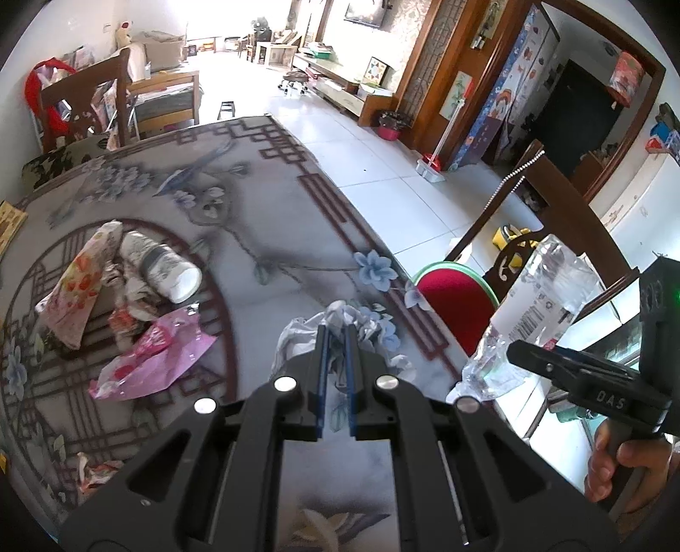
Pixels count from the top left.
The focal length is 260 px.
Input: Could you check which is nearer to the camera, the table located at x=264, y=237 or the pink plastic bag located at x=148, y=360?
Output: It looks like the pink plastic bag is nearer.
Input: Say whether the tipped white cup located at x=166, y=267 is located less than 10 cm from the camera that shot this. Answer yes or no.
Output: No
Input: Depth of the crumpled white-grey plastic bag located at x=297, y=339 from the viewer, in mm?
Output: 155 mm or so.
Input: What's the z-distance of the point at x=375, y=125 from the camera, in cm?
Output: Approximately 244.2 cm.
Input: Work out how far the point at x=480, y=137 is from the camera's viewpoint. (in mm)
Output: I'd estimate 2162 mm.
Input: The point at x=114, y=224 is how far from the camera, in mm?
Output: About 232 mm from the camera.
